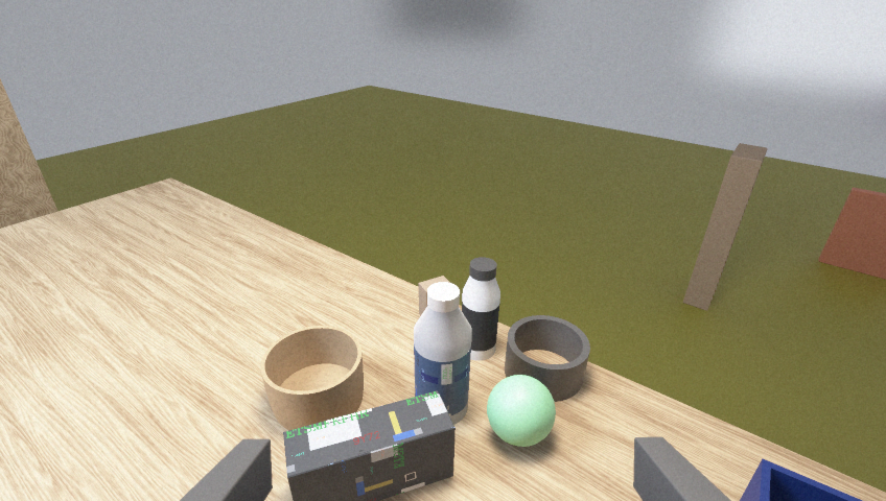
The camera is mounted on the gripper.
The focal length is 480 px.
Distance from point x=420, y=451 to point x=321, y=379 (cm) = 17.5 cm
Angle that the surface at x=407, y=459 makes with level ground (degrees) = 90 degrees
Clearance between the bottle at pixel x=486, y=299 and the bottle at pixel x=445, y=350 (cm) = 5.1 cm
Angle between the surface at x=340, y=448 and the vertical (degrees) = 90 degrees
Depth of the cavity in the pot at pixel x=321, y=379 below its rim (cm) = 5.2 cm
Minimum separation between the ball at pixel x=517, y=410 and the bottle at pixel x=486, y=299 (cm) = 7.5 cm
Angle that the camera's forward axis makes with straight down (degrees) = 60 degrees
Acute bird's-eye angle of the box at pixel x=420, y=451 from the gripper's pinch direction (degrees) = 21 degrees
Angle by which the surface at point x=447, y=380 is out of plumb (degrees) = 0 degrees
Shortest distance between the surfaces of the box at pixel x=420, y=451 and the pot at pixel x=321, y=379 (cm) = 4.2 cm
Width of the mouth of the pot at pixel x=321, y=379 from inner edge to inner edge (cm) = 9.3 cm
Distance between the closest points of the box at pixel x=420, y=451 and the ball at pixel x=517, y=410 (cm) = 4.6 cm
